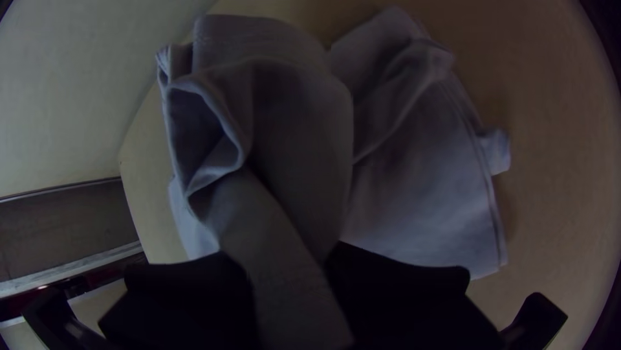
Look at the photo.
the point at (424, 75) distance to camera: 12.0 cm
the point at (136, 227) camera range: 40.3 cm
nearer the camera, the point at (242, 150) or the point at (380, 151): the point at (242, 150)
further back: the point at (366, 187) or the point at (268, 168): the point at (366, 187)
the point at (288, 112) distance from viewpoint: 8.2 cm
estimated 3D distance, the point at (288, 112) to the point at (268, 168): 2.3 cm
